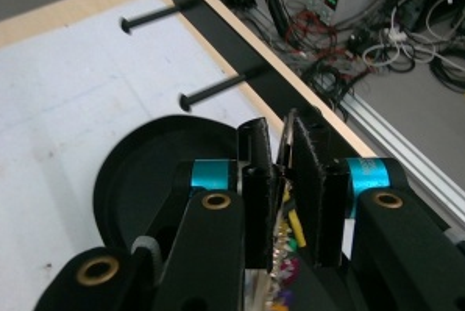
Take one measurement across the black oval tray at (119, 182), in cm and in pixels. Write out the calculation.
Physical size: about 13.8 cm
Edge pixels: (96, 219), (210, 120)
Apparent size = sqrt((210 - 96)^2 + (219 - 120)^2) = 151 px
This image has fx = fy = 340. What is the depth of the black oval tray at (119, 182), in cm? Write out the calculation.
Depth = focal length * physical size / apparent size = 340 * 13.8 / 151 = 31.1 cm
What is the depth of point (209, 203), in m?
0.07
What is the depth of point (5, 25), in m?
0.48
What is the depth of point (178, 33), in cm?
45.2
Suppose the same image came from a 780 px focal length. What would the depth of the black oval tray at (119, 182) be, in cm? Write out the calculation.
Depth = focal length * physical size / apparent size = 780 * 13.8 / 151 = 71.3 cm
